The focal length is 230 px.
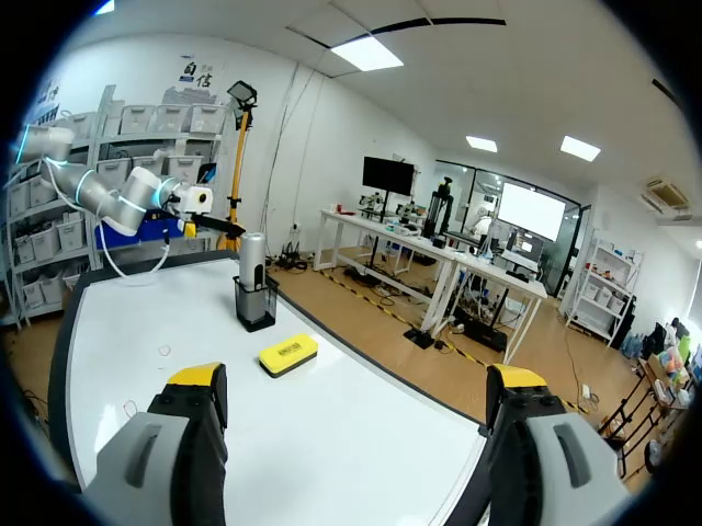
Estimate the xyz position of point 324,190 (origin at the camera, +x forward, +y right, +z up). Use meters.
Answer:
(3.140, -0.464, 1.114)

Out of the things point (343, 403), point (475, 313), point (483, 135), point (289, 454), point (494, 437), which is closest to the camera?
point (494, 437)

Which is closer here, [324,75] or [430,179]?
[324,75]

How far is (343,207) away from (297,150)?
124.5 cm

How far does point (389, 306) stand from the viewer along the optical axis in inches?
91.67

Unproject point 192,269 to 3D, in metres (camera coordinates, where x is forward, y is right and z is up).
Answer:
(0.608, -0.527, -0.002)

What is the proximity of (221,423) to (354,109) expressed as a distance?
378.3cm

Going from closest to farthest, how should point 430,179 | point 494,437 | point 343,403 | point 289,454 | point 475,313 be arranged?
point 494,437 → point 289,454 → point 343,403 → point 475,313 → point 430,179

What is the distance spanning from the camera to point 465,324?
6.915ft

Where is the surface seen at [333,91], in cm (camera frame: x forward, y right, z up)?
(251.9, -31.6, 246.3)

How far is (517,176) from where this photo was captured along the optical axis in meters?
4.17

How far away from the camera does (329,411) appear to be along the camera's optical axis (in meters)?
0.30

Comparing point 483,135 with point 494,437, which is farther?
point 483,135

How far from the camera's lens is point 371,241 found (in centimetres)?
425.6

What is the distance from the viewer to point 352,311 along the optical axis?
2107 mm

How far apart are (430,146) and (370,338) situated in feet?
16.70

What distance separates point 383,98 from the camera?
2929mm

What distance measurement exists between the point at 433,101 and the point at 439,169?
282.8cm

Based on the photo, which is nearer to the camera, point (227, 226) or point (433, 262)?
point (227, 226)

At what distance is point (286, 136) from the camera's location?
7.741 ft

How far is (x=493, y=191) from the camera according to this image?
15.240 feet

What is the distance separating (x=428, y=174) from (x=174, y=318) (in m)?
5.88

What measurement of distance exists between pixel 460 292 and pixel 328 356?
1975mm
